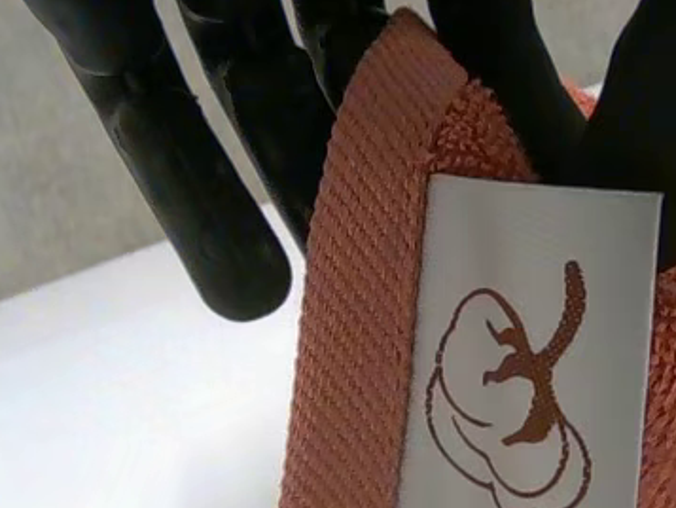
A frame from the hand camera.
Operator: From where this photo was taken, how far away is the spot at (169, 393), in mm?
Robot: Maybe 390 millimetres.
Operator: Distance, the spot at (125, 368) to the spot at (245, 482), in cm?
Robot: Close to 17 centimetres.
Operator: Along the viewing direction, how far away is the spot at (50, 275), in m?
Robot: About 0.68 metres.
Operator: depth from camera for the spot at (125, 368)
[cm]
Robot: 44 centimetres from the camera.
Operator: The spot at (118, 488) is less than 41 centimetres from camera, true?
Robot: Yes
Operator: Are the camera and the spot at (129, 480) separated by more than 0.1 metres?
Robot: Yes
